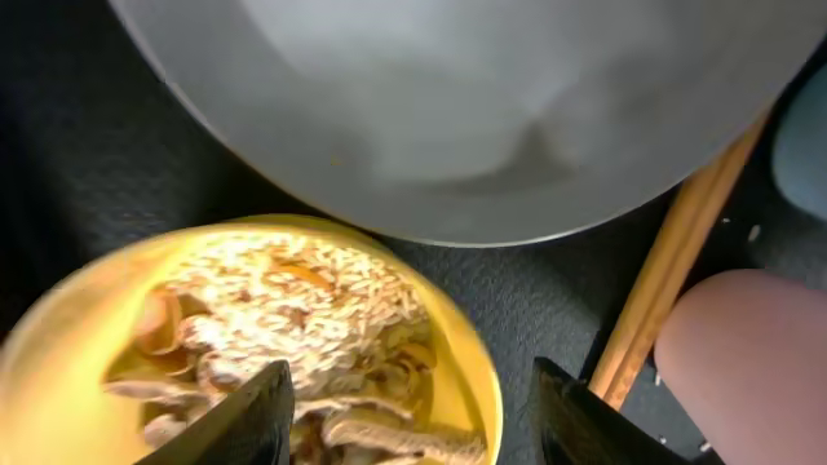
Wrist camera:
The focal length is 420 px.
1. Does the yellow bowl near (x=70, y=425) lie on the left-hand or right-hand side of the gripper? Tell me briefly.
Easy: left.
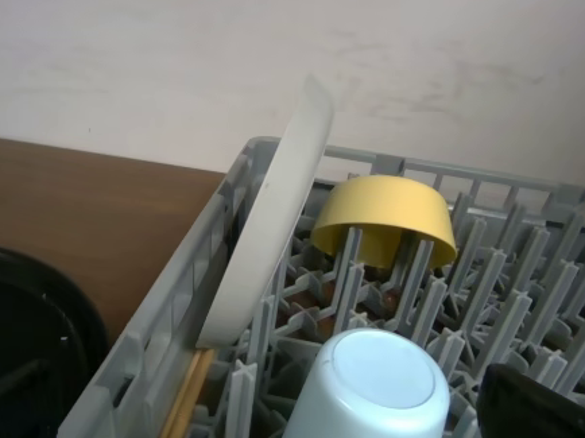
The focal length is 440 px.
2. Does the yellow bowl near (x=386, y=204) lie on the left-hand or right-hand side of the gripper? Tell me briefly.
Easy: right.
